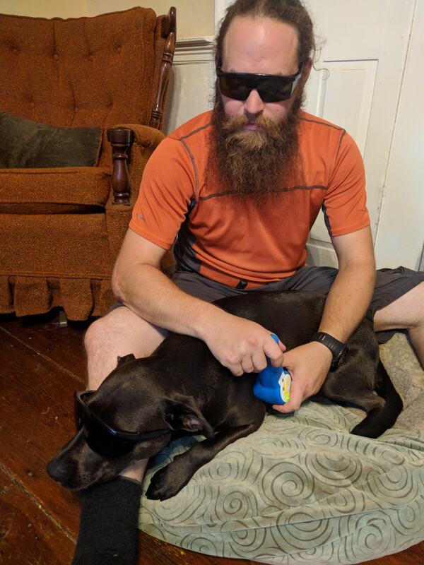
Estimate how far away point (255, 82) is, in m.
0.80
